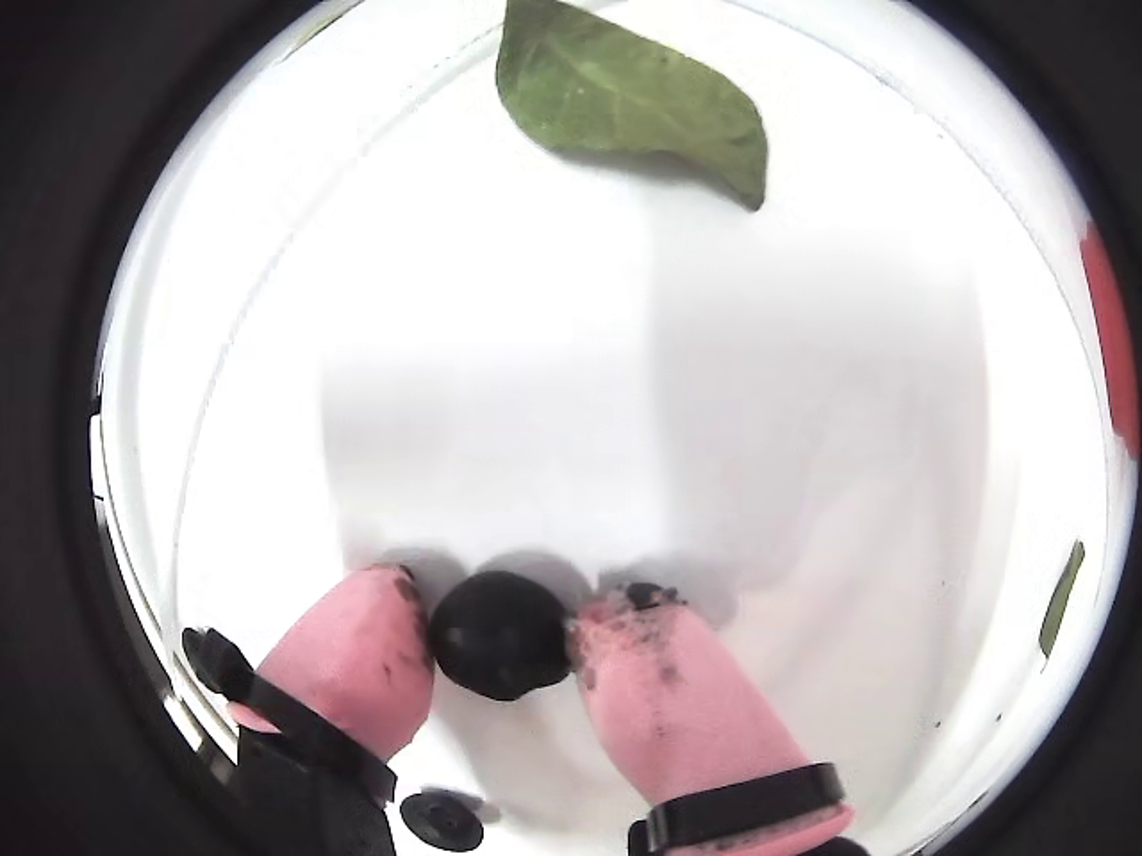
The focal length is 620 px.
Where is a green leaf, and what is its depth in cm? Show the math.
Location: (584, 84)
Edge pixels: (619, 152), (652, 41)
Apparent size = √((652 - 619)² + (152 - 41)²) = 116 px
Actual size ≈ 2.1 cm
Depth = focal length × actual size / apparent size = 620 × 2.1 / 116 = 11.2 cm
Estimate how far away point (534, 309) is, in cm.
12.2
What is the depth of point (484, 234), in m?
0.121
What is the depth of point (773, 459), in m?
0.123
